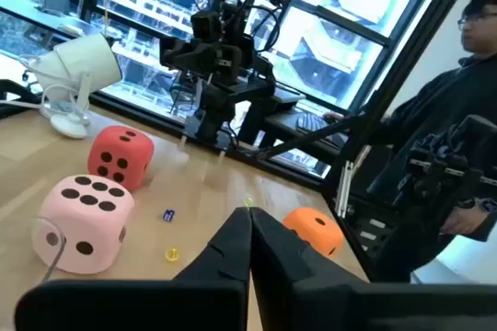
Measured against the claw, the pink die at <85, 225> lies left.
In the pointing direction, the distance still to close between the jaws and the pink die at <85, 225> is 158 mm.
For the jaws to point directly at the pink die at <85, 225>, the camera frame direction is down.
